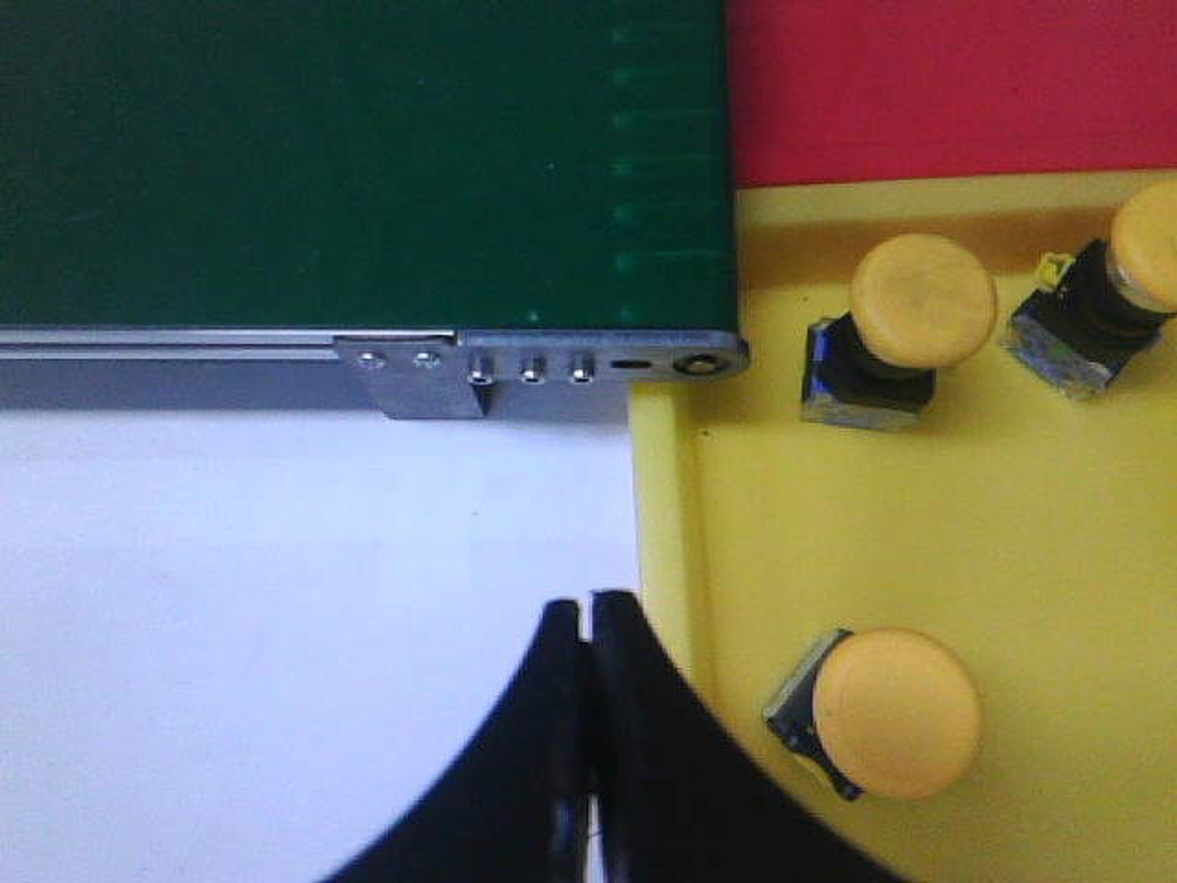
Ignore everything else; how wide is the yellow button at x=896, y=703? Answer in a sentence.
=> Width-wise, the yellow button at x=896, y=703 comes in at 1.5 in.
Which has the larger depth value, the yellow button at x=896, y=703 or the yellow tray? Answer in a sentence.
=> Measured from the camera, the farther of the yellow button at x=896, y=703 and the yellow tray is the yellow tray.
